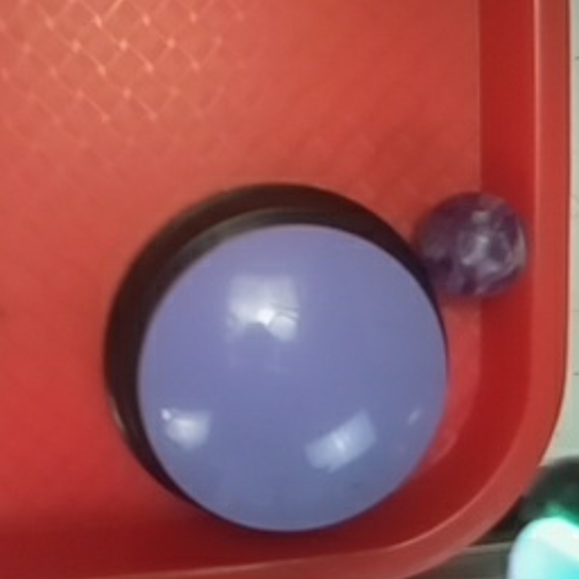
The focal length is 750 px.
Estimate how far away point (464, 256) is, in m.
0.17
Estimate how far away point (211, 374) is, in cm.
15.8
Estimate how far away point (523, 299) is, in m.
0.18
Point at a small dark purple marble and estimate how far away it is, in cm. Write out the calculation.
Pixel: (473, 243)
Opposite edges: (450, 197), (497, 292)
Size in pixels = sqrt((497 - 450)^2 + (292 - 197)^2) = 106 px
True size: about 2.5 cm
Depth = focal length * true size / size in pixels = 750 * 2.5 / 106 = 17.7 cm
